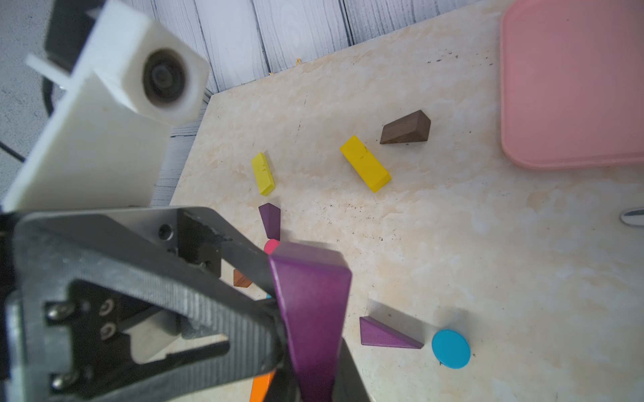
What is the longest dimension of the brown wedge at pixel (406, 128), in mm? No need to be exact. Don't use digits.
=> sixty-one millimetres
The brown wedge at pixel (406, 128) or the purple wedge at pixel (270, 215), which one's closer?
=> the brown wedge
